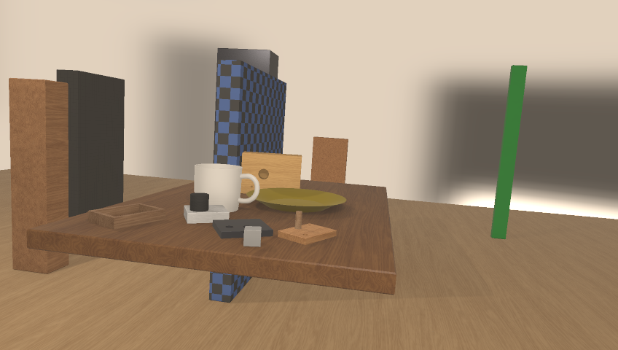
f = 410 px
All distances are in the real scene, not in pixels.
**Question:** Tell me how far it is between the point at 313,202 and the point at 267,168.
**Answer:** 15.3 centimetres

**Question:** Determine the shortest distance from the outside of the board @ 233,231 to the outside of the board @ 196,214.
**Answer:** 2.2 centimetres

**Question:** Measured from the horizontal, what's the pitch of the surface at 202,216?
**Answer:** 88 degrees

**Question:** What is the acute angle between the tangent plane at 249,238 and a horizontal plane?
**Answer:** 90 degrees

